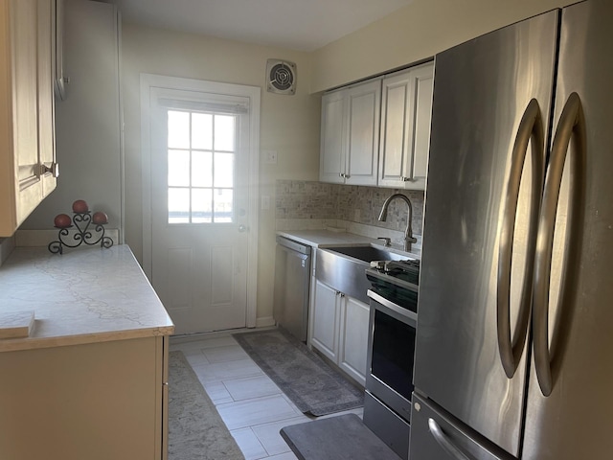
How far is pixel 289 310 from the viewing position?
12.9 feet

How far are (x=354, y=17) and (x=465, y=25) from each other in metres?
0.95

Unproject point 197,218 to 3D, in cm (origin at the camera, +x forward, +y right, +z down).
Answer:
(387, -89, -10)

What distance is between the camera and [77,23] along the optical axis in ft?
9.09

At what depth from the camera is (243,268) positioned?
409cm

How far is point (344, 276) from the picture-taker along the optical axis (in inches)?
121

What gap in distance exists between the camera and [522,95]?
1.17 metres

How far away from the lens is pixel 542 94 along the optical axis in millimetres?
1118

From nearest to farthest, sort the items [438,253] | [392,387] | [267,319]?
[438,253] < [392,387] < [267,319]

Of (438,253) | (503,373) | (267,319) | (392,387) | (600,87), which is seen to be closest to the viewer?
(600,87)

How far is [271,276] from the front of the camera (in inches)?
166

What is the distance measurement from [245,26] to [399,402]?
272cm

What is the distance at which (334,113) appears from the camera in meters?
3.88

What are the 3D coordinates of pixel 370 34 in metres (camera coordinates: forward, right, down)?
(3.30, 0.44, -1.36)

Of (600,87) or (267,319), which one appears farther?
(267,319)

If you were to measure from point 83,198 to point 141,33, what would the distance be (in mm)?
1401

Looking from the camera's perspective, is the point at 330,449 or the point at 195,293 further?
the point at 195,293

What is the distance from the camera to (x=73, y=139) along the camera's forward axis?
2854mm

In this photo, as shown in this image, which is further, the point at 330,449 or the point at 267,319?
the point at 267,319

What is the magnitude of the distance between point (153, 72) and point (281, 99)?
3.44ft

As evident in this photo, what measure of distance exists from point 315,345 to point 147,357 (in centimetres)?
214

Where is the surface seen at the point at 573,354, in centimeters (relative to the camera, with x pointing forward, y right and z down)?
(106, 60, 28)

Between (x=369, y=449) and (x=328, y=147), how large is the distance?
243cm
